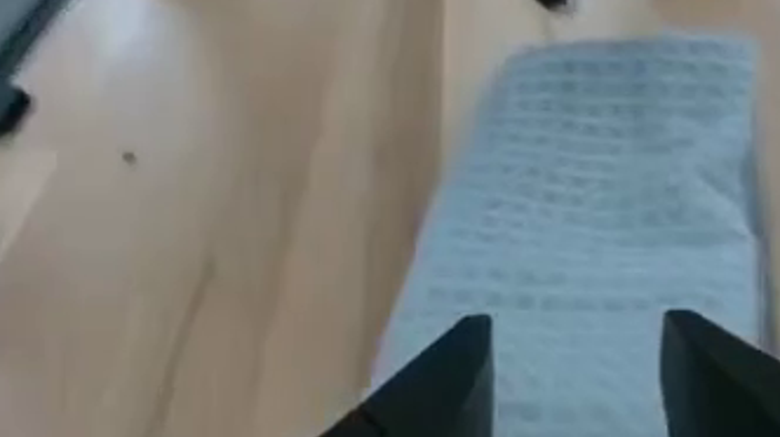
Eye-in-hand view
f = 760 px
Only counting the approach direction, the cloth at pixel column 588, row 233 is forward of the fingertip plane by 119 mm.
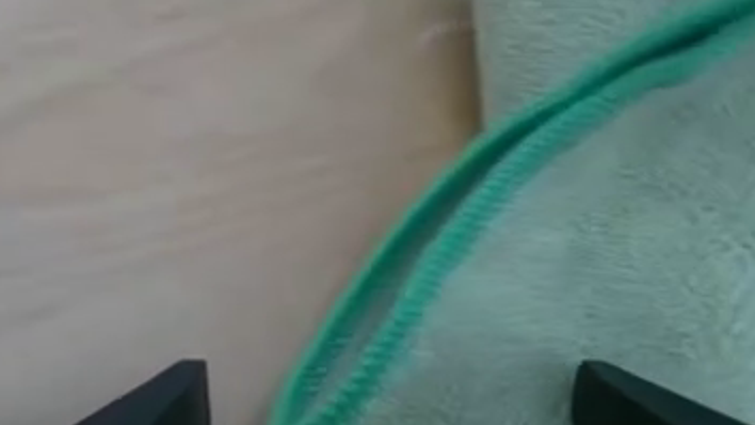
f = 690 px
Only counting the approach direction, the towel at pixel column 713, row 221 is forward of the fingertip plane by 16 mm.
